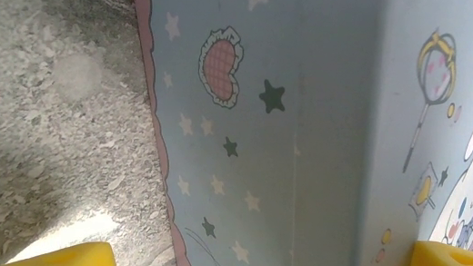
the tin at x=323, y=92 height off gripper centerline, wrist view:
0.052 m up
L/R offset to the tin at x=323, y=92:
0.010 m right
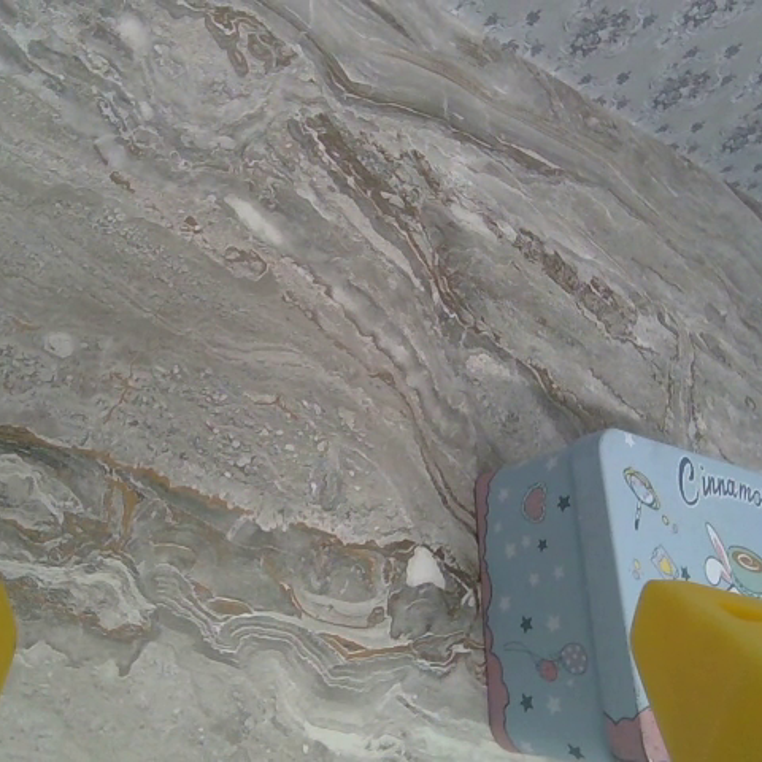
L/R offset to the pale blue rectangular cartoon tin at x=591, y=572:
0.105 m right
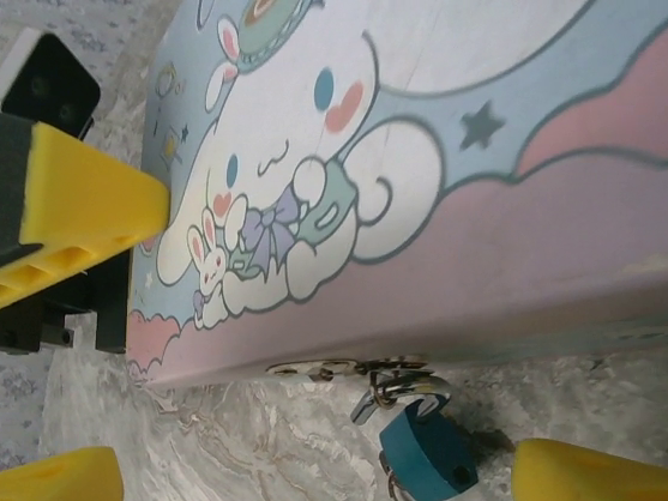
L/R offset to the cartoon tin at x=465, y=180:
0.017 m right
